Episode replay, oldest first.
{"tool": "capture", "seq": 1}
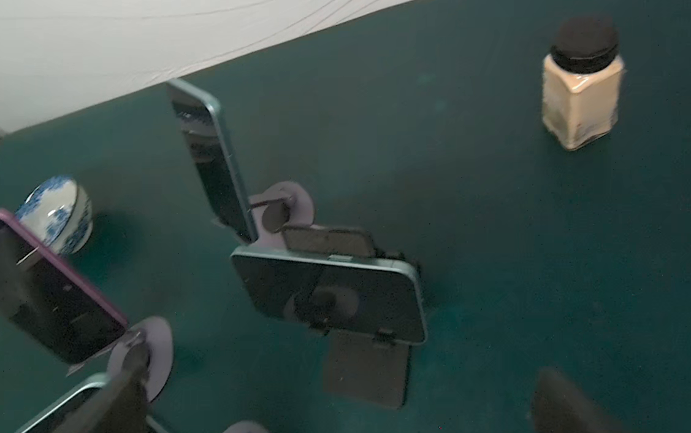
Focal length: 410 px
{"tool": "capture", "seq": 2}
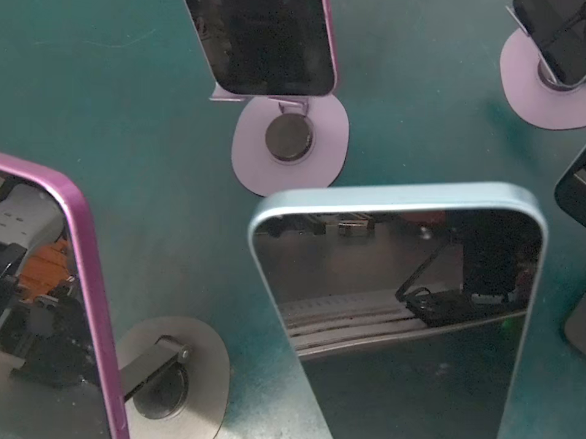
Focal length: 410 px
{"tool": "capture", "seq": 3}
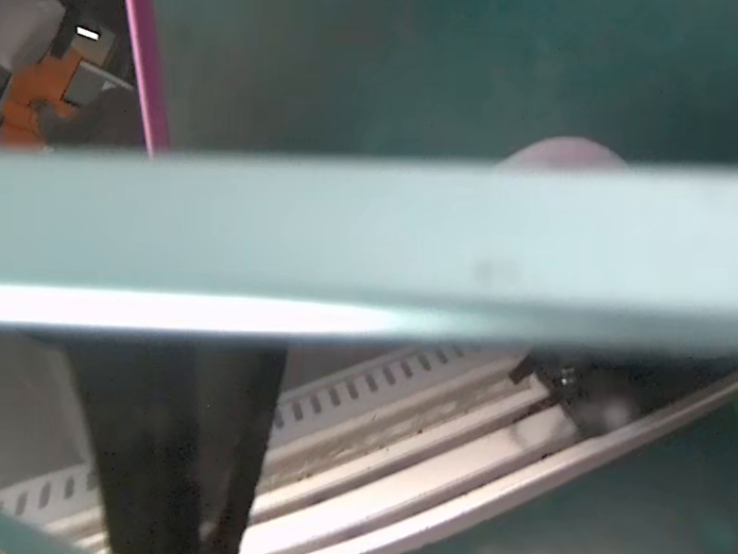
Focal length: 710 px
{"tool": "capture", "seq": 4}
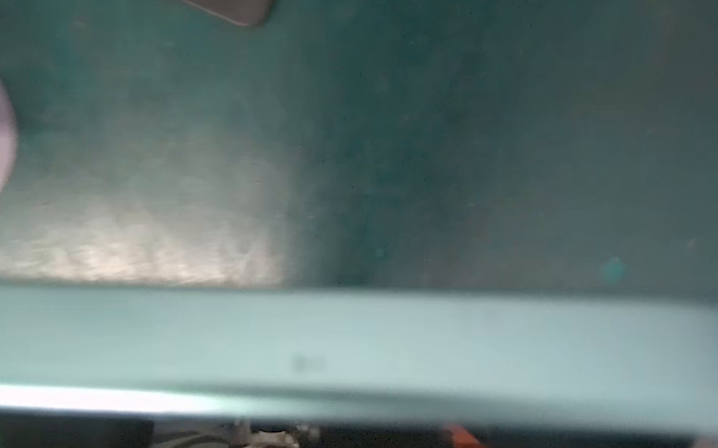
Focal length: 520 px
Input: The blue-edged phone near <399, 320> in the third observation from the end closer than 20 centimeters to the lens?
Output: Yep
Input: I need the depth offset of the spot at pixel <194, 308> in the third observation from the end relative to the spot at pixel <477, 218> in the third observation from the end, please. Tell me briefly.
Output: About 20.5 centimeters further away.
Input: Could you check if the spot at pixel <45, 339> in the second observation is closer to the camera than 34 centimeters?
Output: Yep
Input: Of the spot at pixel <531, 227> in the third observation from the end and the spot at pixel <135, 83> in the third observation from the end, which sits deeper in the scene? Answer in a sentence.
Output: It would be the spot at pixel <135, 83> in the third observation from the end.
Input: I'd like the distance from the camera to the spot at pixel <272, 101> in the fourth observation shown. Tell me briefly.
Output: 19.5 centimeters, roughly.
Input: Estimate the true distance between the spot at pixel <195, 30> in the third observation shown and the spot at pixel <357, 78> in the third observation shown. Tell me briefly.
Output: Roughly 8.5 centimeters.
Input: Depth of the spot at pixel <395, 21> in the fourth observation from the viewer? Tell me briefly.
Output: Looks like 19.0 centimeters.
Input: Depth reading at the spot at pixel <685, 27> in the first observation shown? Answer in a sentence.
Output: I'd say 36.6 centimeters.
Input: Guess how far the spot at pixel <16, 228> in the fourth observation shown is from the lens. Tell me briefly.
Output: Approximately 20.3 centimeters.
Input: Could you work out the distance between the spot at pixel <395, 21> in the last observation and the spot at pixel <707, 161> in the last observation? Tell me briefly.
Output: Roughly 12.2 centimeters.
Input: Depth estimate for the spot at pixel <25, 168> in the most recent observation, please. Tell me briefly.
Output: About 19.7 centimeters from the camera.
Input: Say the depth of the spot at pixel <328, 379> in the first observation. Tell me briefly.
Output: About 36.1 centimeters from the camera.
